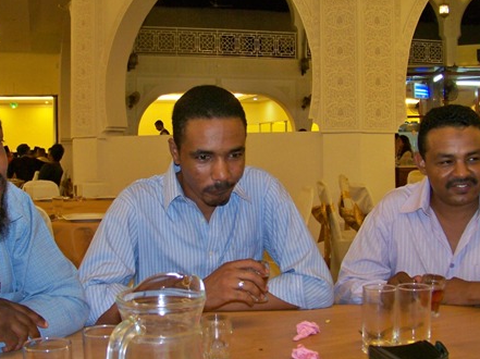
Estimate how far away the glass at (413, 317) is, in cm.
125.5
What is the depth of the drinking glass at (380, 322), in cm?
122.3
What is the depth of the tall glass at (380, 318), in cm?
122.3
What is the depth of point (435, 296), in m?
1.452
